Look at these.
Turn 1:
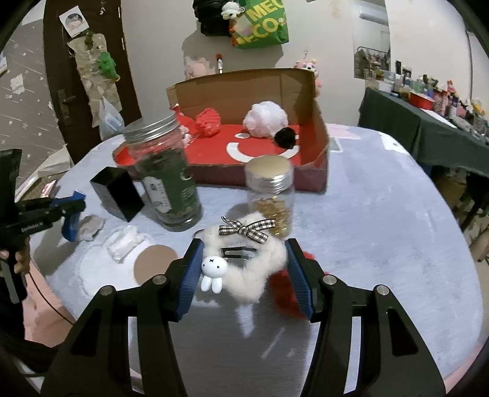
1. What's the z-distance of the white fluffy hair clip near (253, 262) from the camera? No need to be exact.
The depth is 105 millimetres.
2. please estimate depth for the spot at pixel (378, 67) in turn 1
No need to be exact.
It's 788 millimetres away.
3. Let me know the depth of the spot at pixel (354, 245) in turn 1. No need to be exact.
162 millimetres or so.
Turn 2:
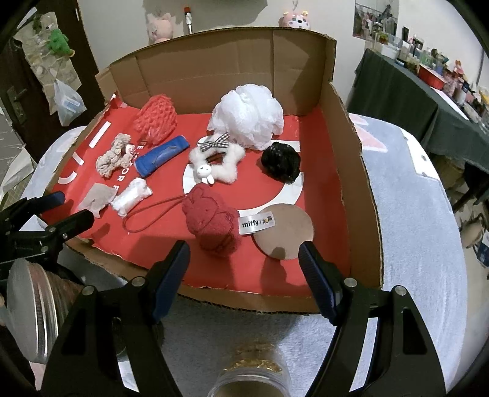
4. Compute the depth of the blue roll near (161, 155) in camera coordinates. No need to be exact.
Roughly 218 millimetres from the viewpoint.
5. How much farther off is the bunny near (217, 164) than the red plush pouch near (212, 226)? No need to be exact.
It's 57 millimetres farther away.
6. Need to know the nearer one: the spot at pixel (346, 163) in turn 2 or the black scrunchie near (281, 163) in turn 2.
The spot at pixel (346, 163) in turn 2, it seems.
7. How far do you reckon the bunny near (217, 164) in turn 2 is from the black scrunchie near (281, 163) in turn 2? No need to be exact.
Around 67 millimetres, point to point.
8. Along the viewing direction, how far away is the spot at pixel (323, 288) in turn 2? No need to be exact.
I'd say 72 millimetres.
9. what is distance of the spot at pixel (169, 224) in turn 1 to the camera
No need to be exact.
That's 203 millimetres.
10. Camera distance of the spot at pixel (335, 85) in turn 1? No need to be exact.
Depth: 988 millimetres.
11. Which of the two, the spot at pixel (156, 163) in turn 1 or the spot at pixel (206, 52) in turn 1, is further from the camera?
The spot at pixel (206, 52) in turn 1 is the more distant one.
